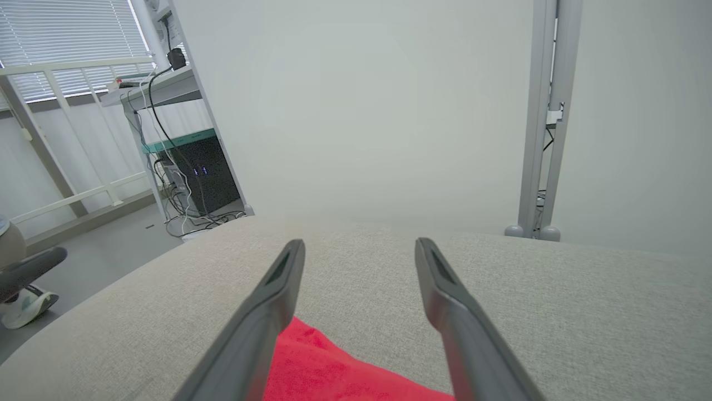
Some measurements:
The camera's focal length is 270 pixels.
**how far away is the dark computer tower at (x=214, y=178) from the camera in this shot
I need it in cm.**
Approximately 149.1 cm.

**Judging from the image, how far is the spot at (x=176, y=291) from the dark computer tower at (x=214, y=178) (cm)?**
My estimate is 123.3 cm.

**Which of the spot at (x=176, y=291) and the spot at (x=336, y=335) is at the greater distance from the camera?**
The spot at (x=176, y=291) sits farther back.

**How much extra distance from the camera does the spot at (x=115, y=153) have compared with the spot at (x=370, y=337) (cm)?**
By about 181.9 cm.

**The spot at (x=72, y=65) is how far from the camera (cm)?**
Estimated at 179.8 cm.

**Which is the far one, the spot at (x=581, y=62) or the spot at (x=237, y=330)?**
It's the spot at (x=581, y=62).

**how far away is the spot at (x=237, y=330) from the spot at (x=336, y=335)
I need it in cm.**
Around 22.2 cm, point to point.

